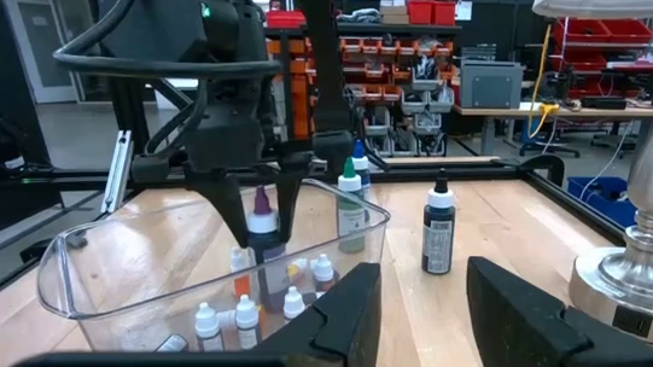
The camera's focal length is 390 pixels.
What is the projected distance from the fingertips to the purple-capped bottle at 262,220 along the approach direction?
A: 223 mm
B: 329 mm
A: 223 mm
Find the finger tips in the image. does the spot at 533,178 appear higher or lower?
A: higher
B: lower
A: higher
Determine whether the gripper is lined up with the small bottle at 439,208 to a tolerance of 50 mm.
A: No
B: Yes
A: No
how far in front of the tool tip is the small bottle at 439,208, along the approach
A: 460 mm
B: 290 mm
B: 290 mm
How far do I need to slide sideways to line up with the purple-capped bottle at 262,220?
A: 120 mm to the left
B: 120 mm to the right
A: 120 mm to the left
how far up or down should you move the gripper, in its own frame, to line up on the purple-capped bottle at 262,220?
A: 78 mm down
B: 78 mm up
A: 78 mm down
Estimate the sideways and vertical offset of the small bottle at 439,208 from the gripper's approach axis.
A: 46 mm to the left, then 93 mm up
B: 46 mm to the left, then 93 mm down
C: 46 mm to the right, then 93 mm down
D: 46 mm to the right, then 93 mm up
C: 46 mm to the right, then 93 mm down
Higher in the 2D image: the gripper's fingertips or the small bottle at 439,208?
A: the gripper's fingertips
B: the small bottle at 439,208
B: the small bottle at 439,208
